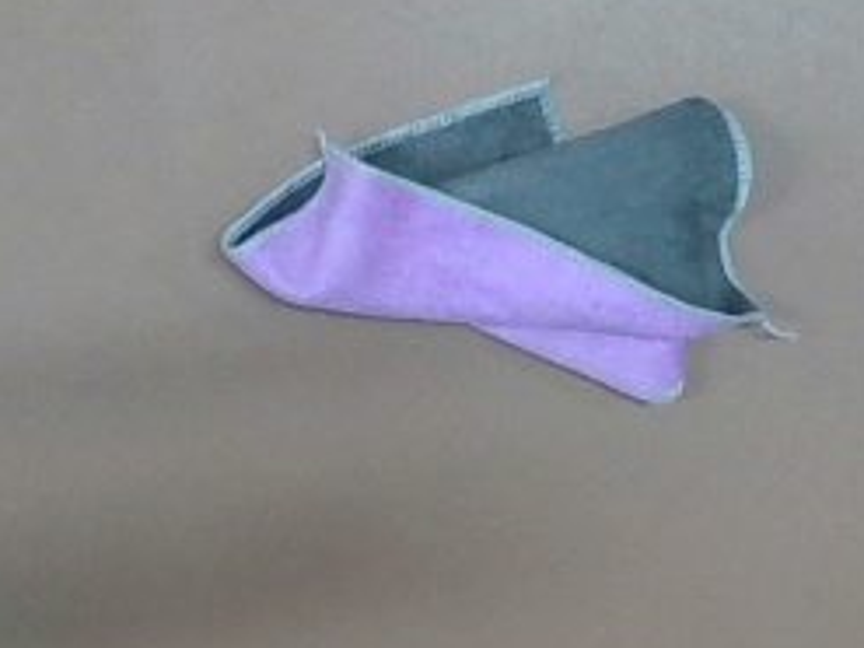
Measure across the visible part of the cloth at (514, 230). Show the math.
True span ≈ 10.7 cm
Endpoints: (486, 335), (552, 95)
Span in the image = √((552 - 486)² + (335 - 95)²) = 249 px
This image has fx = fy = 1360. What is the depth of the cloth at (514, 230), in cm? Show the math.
Distance from the camera = focal length × true span / span in the image = 1360 × 10.7 / 249 = 58.4 cm
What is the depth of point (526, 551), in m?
0.61
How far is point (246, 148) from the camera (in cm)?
58.5
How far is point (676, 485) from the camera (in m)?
0.61
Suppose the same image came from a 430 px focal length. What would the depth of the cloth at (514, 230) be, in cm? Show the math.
Distance from the camera = focal length × true span / span in the image = 430 × 10.7 / 249 = 18.5 cm
